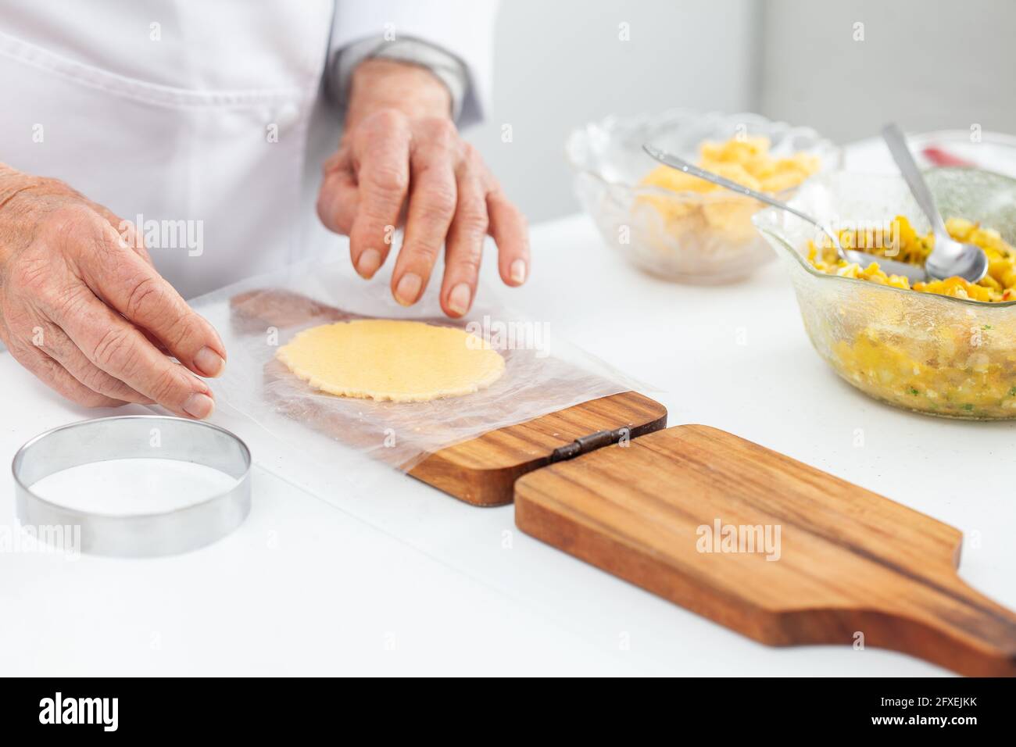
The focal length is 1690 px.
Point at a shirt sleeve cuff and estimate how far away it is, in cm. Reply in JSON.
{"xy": [400, 54], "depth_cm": 100.1}
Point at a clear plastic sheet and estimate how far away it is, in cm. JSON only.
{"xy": [368, 421], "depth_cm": 74.3}
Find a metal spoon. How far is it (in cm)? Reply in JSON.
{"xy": [760, 196], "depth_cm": 86.1}
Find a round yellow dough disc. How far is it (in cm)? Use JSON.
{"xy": [391, 360], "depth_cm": 79.7}
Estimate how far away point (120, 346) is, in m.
0.725
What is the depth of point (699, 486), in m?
0.689
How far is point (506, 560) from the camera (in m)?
0.673
